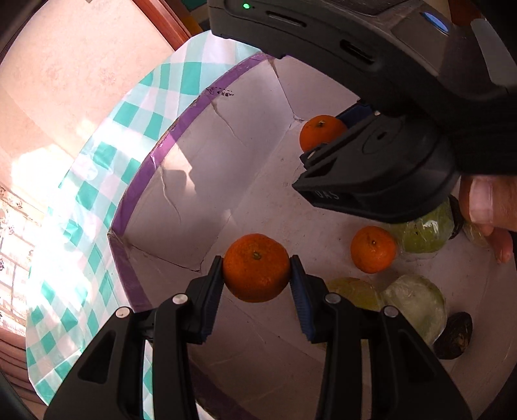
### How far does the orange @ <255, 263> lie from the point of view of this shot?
That's 4.0 in.

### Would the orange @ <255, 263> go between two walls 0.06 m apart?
yes

